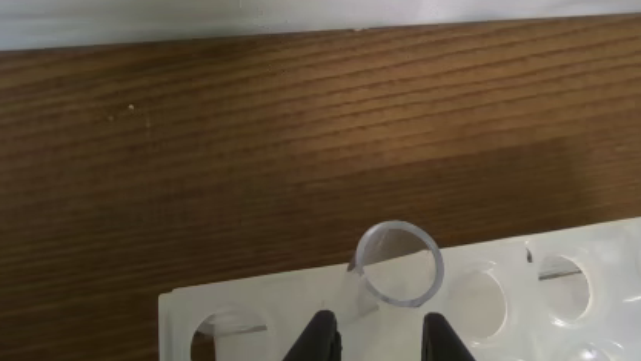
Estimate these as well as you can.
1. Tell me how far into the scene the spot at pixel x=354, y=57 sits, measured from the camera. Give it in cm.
25.3
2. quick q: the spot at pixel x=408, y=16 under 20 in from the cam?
yes
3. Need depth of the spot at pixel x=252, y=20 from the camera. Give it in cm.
24.8
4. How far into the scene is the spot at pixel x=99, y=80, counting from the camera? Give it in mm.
245
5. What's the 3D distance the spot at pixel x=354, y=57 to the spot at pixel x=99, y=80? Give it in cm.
12.2
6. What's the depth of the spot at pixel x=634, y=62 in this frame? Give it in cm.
26.4
